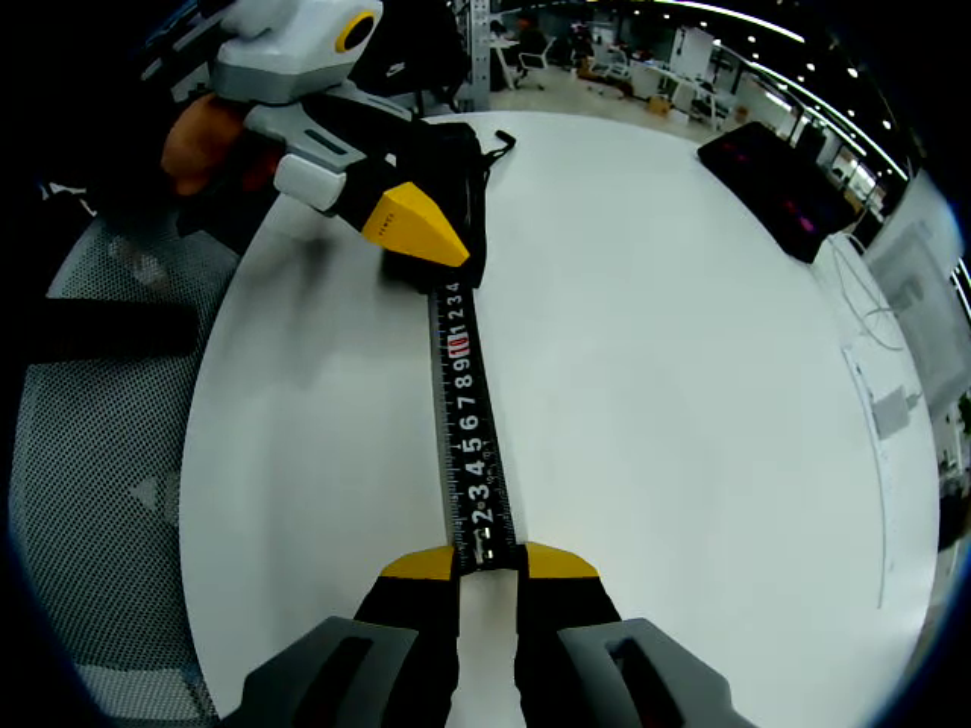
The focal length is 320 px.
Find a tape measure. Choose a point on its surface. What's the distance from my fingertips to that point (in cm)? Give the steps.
Where the fingertips would meet: at (496, 534), depth ≈ 12.5 cm
Tape measure: at (474, 478), depth ≈ 11.7 cm
Ahead = object depth - fingertip depth = 11.7 - 12.5 = -0.8 cm
Right of the fingertips ≈ -0.9 cm
Down from the fingertips ≈ -2.8 cm
Total distance = sqrt(ahead^2 + right^2 + down^2) = sqrt((-0.8)^2 + (-0.9)^2 + (-2.8)^2) = 3.0 cm
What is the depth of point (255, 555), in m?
0.120
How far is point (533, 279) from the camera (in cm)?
18.6
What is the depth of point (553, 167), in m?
0.245
